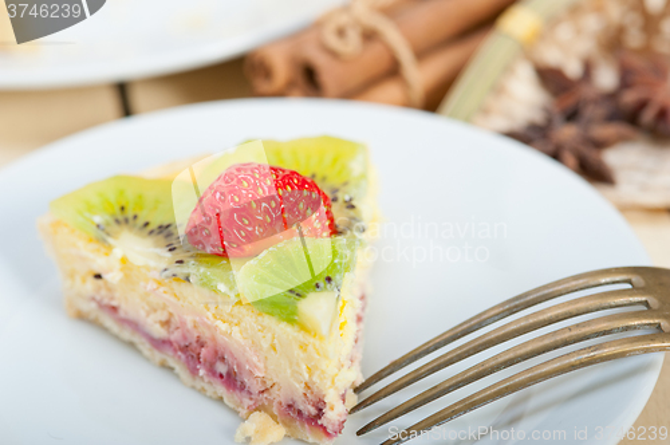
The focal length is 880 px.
- depth of the strawberry located at (257, 211)
- 0.159 m.
- Work out how far the cinnamon stick located at (429, 73) is from the kiwi slice located at (142, 228).
- 0.111 m.
- What's the distance from my viewpoint to the star anise located at (578, 125)?
- 0.234 m.
